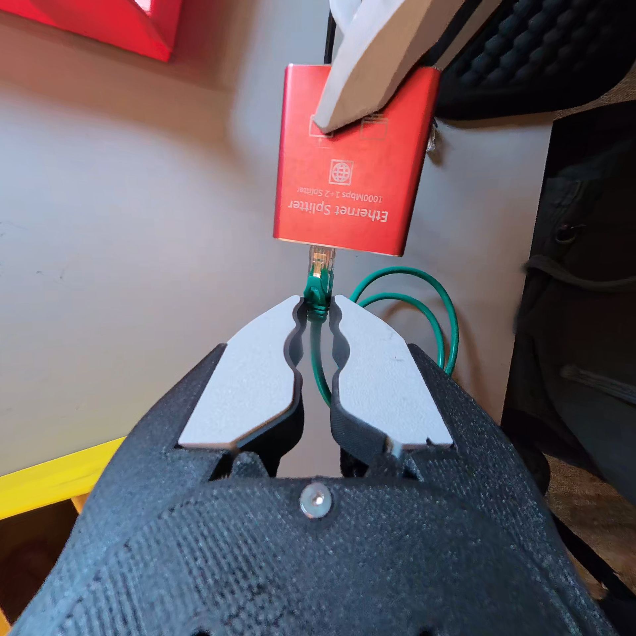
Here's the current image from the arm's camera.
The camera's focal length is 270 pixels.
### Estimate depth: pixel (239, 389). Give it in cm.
7.7

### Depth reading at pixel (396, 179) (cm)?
10.1

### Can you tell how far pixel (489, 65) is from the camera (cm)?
20.4

